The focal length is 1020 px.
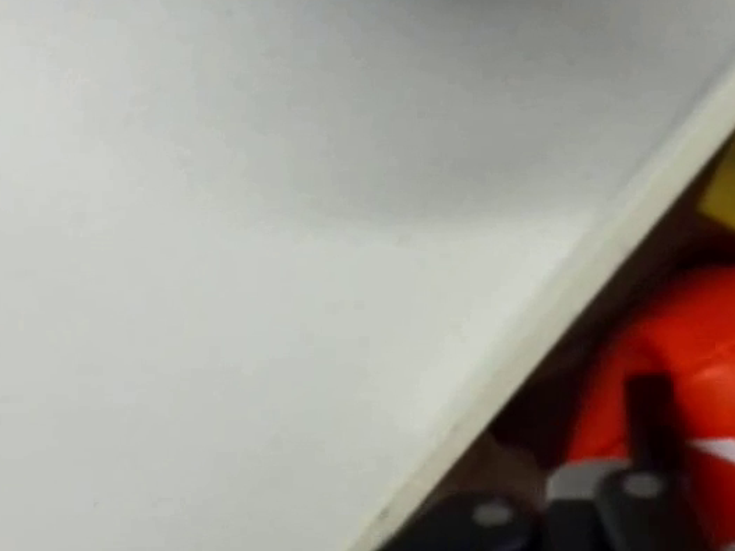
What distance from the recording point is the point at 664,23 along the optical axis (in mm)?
191

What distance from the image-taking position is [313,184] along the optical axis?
0.222m

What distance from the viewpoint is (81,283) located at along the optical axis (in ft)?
0.806

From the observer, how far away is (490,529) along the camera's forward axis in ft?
0.375

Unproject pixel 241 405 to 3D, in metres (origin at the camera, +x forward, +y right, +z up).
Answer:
(0.240, -0.028, -0.030)

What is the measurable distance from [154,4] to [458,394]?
10.1 cm

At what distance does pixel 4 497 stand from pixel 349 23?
14.5cm

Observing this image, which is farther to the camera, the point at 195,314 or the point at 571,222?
the point at 195,314

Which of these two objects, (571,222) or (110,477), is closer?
(571,222)

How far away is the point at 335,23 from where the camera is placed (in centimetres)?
21.2

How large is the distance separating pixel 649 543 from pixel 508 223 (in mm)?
109

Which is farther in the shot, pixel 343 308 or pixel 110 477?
pixel 110 477

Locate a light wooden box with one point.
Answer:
(629, 207)

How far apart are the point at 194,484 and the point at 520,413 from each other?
8.5cm

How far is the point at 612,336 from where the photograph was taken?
0.175 meters

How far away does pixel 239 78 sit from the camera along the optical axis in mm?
222

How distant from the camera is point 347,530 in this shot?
0.789 ft

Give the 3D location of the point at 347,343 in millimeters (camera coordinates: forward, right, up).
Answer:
(228, -4, -15)
